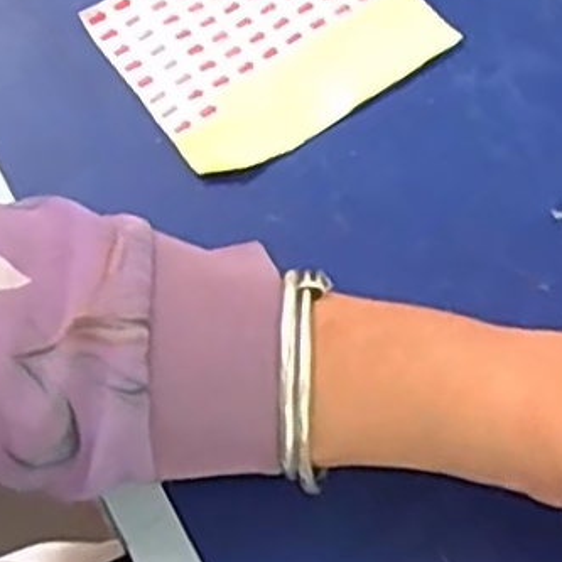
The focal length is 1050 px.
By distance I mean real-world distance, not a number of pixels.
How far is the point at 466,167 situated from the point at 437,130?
2.0 centimetres

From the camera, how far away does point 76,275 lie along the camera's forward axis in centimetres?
31.5

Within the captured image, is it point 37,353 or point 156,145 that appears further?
point 156,145

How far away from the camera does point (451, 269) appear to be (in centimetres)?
38.6

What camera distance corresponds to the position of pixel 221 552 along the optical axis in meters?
0.34

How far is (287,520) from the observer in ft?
1.13

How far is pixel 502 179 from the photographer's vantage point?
39.7 centimetres

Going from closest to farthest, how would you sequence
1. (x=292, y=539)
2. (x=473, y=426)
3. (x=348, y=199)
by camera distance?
(x=473, y=426) < (x=292, y=539) < (x=348, y=199)

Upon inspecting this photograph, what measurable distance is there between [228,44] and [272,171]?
0.203 feet

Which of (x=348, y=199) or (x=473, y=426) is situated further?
(x=348, y=199)

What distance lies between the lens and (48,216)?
333 mm

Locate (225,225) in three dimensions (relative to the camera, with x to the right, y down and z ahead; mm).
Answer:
(-21, -21, 392)

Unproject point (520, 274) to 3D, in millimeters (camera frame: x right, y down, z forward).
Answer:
(87, -3, 388)

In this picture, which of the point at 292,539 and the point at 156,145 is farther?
the point at 156,145

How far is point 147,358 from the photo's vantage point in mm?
308

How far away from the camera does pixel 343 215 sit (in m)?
0.39

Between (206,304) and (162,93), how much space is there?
12.7 centimetres

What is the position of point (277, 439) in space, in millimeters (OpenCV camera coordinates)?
(-1, 47, 318)

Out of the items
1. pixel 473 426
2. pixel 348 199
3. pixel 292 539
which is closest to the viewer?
pixel 473 426

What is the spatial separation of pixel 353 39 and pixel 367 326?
0.521 ft

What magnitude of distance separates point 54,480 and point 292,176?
0.472ft

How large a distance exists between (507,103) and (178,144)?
13.0cm

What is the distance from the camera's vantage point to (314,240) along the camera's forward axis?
0.39 meters
